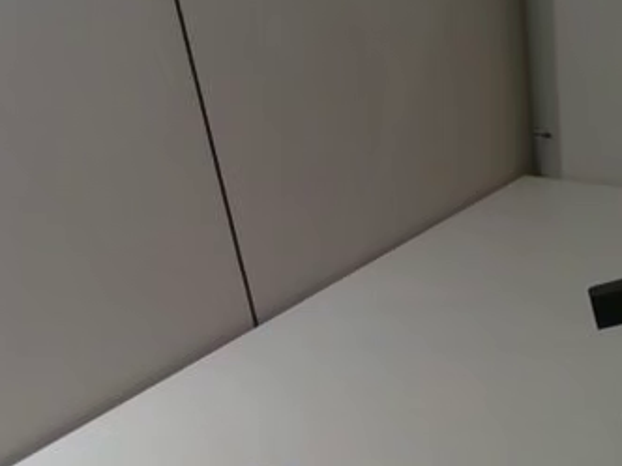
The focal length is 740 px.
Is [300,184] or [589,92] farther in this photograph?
[589,92]

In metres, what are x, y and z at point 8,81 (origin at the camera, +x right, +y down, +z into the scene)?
(-0.195, -0.097, 0.482)

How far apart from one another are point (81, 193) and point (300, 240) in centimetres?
21.4

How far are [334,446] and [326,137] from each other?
0.30 meters

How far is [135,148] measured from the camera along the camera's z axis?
548 millimetres

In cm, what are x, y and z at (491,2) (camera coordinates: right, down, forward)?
(18.7, -23.6, 78.2)

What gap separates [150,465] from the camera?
0.48 meters

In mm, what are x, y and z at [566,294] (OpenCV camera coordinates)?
(207, 51, 597)

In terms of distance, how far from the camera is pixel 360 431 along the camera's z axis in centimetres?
48.1

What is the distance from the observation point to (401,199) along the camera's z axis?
74.6 cm

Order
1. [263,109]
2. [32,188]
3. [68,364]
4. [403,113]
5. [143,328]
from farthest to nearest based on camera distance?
[403,113], [263,109], [143,328], [68,364], [32,188]

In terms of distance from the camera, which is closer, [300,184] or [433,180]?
[300,184]

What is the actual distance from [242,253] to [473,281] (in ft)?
0.67

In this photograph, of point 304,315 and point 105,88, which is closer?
point 105,88

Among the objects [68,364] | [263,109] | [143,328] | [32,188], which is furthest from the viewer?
[263,109]

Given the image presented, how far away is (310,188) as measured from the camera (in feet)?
2.19

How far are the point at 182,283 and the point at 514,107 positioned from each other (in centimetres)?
44.9

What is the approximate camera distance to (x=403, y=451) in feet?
1.48

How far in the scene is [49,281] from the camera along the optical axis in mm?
516

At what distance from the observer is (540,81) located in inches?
31.82

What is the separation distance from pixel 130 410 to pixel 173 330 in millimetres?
75

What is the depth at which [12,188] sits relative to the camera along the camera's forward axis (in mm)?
491

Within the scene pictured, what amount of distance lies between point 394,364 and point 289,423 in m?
0.10
